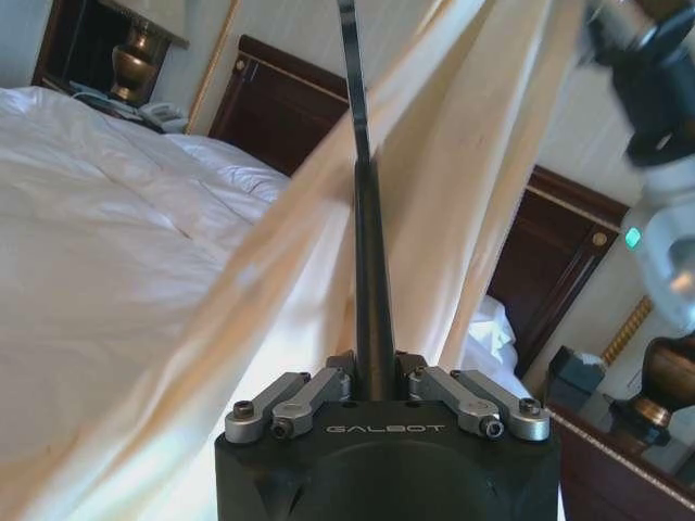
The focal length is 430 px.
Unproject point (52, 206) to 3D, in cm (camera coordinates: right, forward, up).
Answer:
(-54.0, 76.6, 10.7)

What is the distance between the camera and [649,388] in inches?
50.45

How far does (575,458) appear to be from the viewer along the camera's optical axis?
3.574 ft

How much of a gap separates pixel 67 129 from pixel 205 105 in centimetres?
117.4

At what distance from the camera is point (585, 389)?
143.2 centimetres

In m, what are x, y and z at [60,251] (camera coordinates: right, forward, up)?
(-0.442, 0.645, 0.022)

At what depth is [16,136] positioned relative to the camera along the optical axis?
1.04 meters

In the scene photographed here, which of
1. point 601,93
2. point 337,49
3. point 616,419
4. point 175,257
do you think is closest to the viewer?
point 175,257

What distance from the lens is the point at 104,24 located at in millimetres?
2950

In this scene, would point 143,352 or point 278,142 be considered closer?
point 143,352

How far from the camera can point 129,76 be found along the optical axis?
222.9 cm

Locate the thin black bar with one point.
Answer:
(375, 315)

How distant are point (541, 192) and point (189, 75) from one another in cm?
195.5

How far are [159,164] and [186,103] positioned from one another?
55.14 inches

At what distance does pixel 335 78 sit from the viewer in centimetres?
195.0

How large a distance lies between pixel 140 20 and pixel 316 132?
1.05 meters

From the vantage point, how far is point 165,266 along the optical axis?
0.76m

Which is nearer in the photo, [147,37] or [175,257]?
[175,257]
